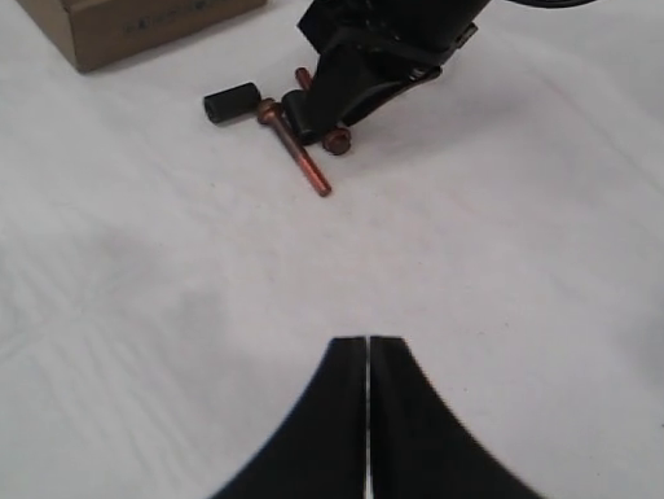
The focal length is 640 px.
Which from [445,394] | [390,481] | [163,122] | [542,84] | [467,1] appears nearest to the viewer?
[390,481]

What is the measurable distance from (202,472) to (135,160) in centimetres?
18.1

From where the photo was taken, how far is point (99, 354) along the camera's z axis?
0.332 meters

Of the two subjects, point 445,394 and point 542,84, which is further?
point 542,84

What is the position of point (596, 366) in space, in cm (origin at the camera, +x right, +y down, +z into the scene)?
(15.9, 7.0, 38.6)

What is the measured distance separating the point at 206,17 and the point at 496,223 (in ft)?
0.786

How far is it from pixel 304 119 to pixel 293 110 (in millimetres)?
11

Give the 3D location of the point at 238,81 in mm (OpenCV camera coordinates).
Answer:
(-62, -113, 427)

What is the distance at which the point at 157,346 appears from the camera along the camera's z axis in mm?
339

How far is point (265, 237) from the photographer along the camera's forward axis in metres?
0.379

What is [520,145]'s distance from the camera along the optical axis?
45.6 centimetres

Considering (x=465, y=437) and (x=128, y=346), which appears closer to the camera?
(x=465, y=437)

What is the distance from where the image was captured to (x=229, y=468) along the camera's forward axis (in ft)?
1.049

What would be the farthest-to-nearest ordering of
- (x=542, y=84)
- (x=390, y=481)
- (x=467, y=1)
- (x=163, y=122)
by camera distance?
(x=542, y=84) → (x=163, y=122) → (x=467, y=1) → (x=390, y=481)

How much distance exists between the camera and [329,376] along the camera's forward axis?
0.100m

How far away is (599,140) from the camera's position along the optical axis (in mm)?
477

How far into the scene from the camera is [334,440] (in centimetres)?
8.3

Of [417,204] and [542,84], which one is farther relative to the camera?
[542,84]

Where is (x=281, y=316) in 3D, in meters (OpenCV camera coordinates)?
(-0.028, 0.037, 0.359)

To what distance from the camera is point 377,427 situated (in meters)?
0.098

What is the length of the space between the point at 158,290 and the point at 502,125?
271 millimetres

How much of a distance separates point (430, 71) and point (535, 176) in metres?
0.129

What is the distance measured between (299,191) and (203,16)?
0.141m
